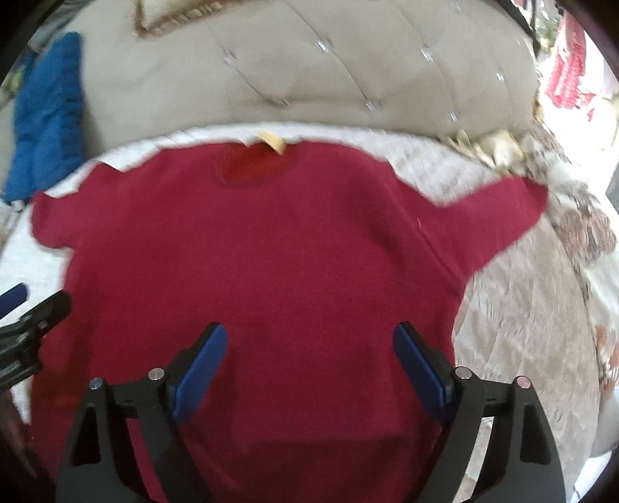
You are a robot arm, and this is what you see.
Would you say point x=449, y=337 or point x=337, y=117 is farther from the camera?

point x=337, y=117

Between point x=503, y=316 and point x=509, y=328, what's the distance? Use inches.

0.5

Between point x=337, y=117 and point x=296, y=326, how far is it? Use inches.

14.0

